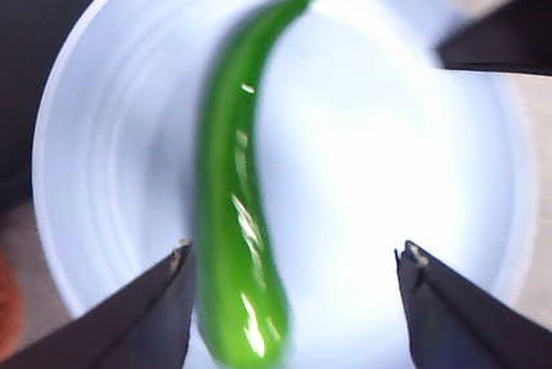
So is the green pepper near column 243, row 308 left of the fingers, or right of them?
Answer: left
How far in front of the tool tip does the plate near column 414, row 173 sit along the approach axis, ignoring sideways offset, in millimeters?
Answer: 180
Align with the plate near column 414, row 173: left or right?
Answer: right
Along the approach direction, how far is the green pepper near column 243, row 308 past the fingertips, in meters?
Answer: 0.101
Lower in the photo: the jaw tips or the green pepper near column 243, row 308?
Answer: the green pepper near column 243, row 308
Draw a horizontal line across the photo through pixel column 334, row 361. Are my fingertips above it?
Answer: yes
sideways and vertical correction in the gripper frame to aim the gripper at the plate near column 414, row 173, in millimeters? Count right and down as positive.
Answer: 61, 57
